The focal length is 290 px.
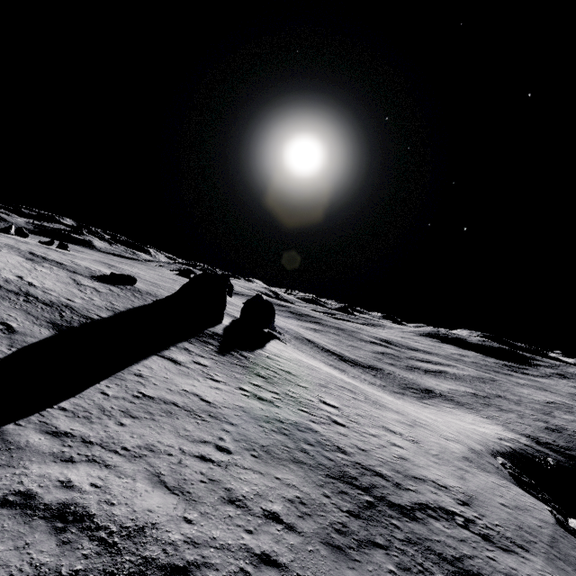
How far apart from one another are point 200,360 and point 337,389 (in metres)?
13.1

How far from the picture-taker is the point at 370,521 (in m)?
10.4

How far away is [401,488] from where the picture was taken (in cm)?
1314

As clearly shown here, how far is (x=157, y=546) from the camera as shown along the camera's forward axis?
7.05 m

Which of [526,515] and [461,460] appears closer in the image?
[526,515]

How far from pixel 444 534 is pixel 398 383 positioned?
63.7 meters

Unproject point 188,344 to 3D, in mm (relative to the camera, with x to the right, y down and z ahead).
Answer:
(-8309, 4700, 24062)

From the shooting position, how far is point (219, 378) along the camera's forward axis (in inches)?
746

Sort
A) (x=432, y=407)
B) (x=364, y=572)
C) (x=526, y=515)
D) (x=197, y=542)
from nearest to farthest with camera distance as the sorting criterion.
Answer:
(x=197, y=542) → (x=364, y=572) → (x=526, y=515) → (x=432, y=407)

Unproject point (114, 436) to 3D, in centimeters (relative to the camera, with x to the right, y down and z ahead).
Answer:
(-631, 539, 1049)

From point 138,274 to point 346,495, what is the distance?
5492 centimetres

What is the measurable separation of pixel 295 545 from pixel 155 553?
12.7 feet

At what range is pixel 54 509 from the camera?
23.5ft

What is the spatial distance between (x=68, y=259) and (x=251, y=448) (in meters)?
43.8

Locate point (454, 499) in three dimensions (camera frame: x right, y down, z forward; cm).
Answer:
(798, 1009, 1377)

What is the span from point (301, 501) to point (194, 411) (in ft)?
20.8

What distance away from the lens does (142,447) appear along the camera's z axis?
1034cm

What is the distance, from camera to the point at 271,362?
27844mm

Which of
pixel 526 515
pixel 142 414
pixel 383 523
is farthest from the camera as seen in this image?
pixel 526 515

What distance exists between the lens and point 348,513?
10.4m

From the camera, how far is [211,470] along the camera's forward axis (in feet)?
33.7

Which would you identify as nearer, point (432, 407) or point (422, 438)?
point (422, 438)

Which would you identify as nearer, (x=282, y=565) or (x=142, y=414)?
(x=282, y=565)
